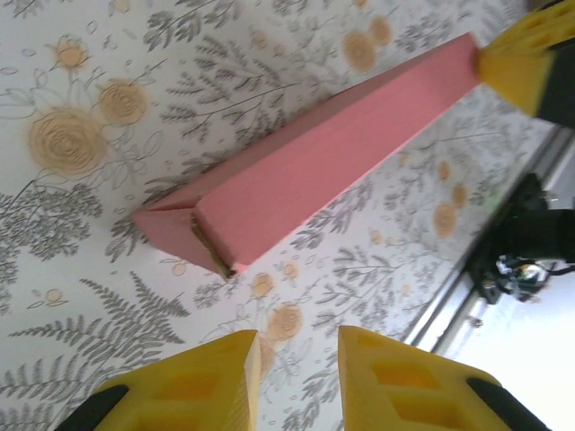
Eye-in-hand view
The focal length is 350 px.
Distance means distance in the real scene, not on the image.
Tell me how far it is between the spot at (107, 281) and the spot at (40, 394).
Approximately 7.0 cm.
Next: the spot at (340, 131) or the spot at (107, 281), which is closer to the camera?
The spot at (340, 131).
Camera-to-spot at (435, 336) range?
Approximately 37.9 cm.
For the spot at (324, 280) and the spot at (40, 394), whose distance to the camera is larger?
The spot at (324, 280).
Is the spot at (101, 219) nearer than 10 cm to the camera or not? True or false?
False.
